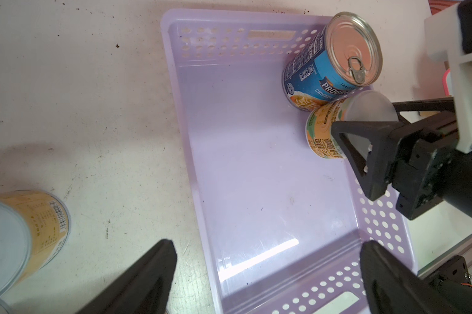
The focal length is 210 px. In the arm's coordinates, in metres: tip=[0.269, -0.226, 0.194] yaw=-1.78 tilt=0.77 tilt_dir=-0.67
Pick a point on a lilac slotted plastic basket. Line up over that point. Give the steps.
Lilac slotted plastic basket: at (220, 41)
Where the gripper would land: (209, 207)
Error right in the image ≈ -0.005 m (measured in the arm's xy plane; from this camera angle, the point appears right of the landing spot)
Error up in the image ≈ 0.180 m
Image right, in the arm's axes = (cos(yaw), sin(yaw)) = (cos(-1.78), sin(-1.78)) = (-0.208, -0.978)
Image up, in the arm's axes = (-sin(yaw), cos(yaw)) = (0.978, -0.208)
Move = error right × image right + error up × image up = -0.005 × (-0.208, -0.978) + 0.180 × (0.978, -0.208) = (0.177, -0.033) m
Goal = tip + move = (0.269, -0.226) + (0.177, -0.033) = (0.446, -0.259) m
Distance to move = √(0.177² + (-0.033)²) = 0.180 m
Lined up already (within 0.02 m)? 0.180 ≥ 0.02, so no
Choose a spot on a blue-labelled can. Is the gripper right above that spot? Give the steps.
Blue-labelled can: at (316, 76)
Where the gripper would land: (209, 207)
Error right in the image ≈ 0.108 m
Error up in the image ≈ 0.149 m
Image right, in the arm's axes = (cos(yaw), sin(yaw)) = (cos(-1.78), sin(-1.78)) = (-0.208, -0.978)
Image up, in the arm's axes = (-sin(yaw), cos(yaw)) = (0.978, -0.208)
Move = error right × image right + error up × image up = 0.108 × (-0.208, -0.978) + 0.149 × (0.978, -0.208) = (0.123, -0.137) m
Goal = tip + move = (0.269, -0.226) + (0.123, -0.137) = (0.392, -0.363) m
Distance to move = √(0.123² + (-0.137)²) = 0.184 m
Lined up (within 0.02 m)? 0.184 ≥ 0.02, so no
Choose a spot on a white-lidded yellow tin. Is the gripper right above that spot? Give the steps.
White-lidded yellow tin: at (322, 134)
Where the gripper would land: (209, 207)
Error right in the image ≈ 0.132 m
Error up in the image ≈ 0.087 m
Image right, in the arm's axes = (cos(yaw), sin(yaw)) = (cos(-1.78), sin(-1.78)) = (-0.208, -0.978)
Image up, in the arm's axes = (-sin(yaw), cos(yaw)) = (0.978, -0.208)
Move = error right × image right + error up × image up = 0.132 × (-0.208, -0.978) + 0.087 × (0.978, -0.208) = (0.058, -0.147) m
Goal = tip + move = (0.269, -0.226) + (0.058, -0.147) = (0.327, -0.373) m
Distance to move = √(0.058² + (-0.147)²) = 0.158 m
Lined up (within 0.02 m)? 0.158 ≥ 0.02, so no
